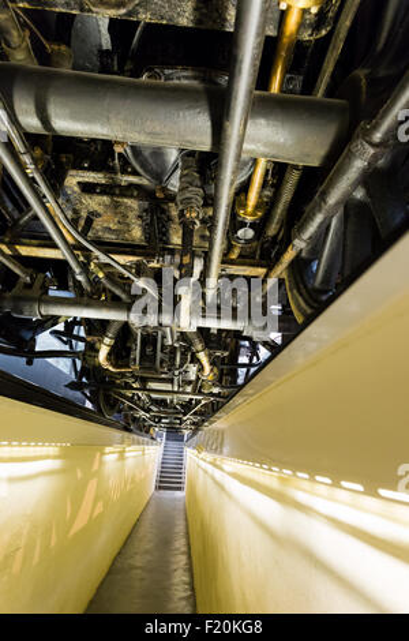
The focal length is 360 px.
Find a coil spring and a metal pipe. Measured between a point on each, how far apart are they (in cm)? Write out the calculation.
Coil spring: pixel (284, 199), depth ≈ 149.7 cm
Metal pipe: pixel (109, 345), depth ≈ 245.1 cm
Gap in the image plane ≈ 119.2 cm
Depth gap = 245.1 − 149.7 = 95.4 cm
Straight-line distance = √(gap in the image plane² + depth gap²) = √(119.2² + 95.4²) = 152.7 cm
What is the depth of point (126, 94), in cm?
104.8
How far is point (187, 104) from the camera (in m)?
1.04
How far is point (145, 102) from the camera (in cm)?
105.0
